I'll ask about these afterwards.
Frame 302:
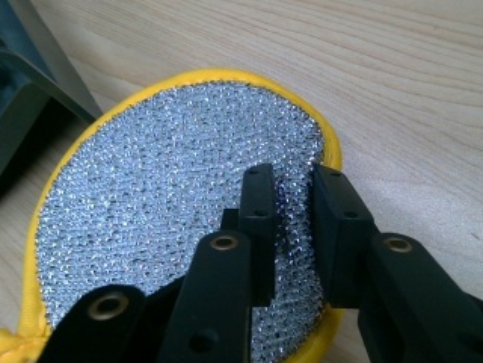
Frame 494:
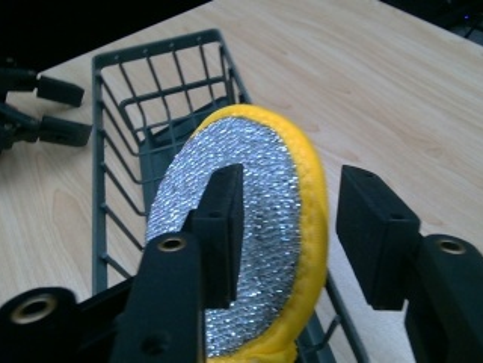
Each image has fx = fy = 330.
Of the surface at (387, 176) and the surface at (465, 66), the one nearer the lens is the surface at (387, 176).
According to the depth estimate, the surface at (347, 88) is 33.9 centimetres from the camera.
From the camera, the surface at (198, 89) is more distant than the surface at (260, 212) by 25.0 centimetres.
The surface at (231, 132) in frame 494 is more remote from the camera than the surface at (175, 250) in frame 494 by 7.6 centimetres.
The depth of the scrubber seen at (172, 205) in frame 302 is 10.1 centimetres.
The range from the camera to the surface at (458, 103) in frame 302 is 12.7 centimetres.
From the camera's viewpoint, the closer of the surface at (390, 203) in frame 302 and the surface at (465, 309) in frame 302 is the surface at (465, 309) in frame 302.
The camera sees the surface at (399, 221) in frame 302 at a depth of 11.7 centimetres.
